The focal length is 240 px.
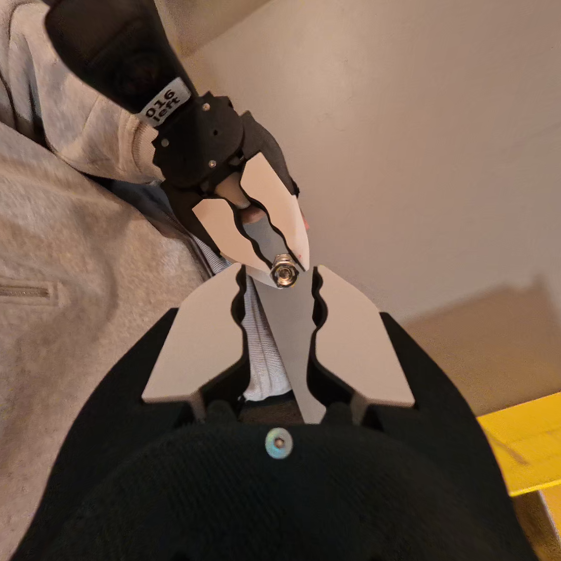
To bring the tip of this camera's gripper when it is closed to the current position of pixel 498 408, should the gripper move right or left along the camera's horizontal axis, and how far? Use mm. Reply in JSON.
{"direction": "right", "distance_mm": 274}

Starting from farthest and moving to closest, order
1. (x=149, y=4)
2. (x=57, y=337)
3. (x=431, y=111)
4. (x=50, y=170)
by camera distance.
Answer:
(x=149, y=4), (x=431, y=111), (x=50, y=170), (x=57, y=337)

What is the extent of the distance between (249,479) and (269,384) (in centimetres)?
39.8

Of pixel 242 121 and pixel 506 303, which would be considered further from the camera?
pixel 506 303

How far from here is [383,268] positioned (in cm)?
30.1

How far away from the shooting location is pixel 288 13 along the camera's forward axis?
0.291 meters

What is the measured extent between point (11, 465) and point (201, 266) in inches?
9.93

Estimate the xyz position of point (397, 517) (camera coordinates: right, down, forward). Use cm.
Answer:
(2.0, 4.1, 4.1)

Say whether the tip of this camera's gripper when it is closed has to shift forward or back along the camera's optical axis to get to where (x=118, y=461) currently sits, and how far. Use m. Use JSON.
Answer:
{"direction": "back", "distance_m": 0.095}

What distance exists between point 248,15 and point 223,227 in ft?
1.035

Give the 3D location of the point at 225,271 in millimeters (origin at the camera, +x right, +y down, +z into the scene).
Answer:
(-28, -4, 118)

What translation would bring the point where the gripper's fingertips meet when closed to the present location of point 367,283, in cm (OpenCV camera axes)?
(11.3, 1.1, 15.9)

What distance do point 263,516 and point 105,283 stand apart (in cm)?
29.1

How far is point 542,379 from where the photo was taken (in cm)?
28.8

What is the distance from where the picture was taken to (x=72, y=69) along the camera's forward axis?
103 millimetres

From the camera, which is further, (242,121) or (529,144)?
(529,144)

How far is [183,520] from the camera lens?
0.132 feet

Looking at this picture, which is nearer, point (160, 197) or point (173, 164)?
point (173, 164)

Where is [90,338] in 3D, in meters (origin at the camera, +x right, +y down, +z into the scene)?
(-0.190, 0.058, 0.235)

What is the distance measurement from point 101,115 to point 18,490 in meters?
0.310

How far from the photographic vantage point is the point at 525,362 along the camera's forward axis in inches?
11.37

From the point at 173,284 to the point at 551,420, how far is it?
0.457m

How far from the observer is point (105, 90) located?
11.6cm

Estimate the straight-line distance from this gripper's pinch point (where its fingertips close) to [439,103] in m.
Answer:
0.308

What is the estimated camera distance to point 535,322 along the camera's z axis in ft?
0.933

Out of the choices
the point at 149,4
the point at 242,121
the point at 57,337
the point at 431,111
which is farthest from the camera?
the point at 149,4

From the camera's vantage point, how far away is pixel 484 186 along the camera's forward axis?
0.920ft
